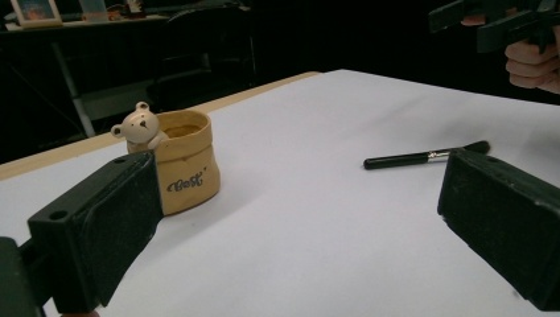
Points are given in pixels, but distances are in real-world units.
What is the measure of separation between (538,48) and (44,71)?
1926mm

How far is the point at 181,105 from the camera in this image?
1.210m

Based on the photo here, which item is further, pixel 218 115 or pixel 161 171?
pixel 218 115

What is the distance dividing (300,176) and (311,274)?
128 mm

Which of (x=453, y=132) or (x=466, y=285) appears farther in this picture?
(x=453, y=132)

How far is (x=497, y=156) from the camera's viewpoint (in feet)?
1.134

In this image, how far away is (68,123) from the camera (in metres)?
1.627

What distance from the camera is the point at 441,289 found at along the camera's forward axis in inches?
7.79

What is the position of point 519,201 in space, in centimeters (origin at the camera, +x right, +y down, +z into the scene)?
(5.7, 1.0, 6.8)

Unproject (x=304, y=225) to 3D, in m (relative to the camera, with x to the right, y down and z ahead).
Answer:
(0.022, 0.059, 0.256)

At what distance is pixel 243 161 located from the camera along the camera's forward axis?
0.352 metres

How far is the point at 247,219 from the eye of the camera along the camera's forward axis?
0.265 metres

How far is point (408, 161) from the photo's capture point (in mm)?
329

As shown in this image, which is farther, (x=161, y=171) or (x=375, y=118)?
(x=375, y=118)

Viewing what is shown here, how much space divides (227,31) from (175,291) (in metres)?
1.265

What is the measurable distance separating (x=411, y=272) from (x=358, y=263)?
0.038 m

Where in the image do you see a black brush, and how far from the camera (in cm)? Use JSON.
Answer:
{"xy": [421, 157], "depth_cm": 32.9}

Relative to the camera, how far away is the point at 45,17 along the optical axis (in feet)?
3.226
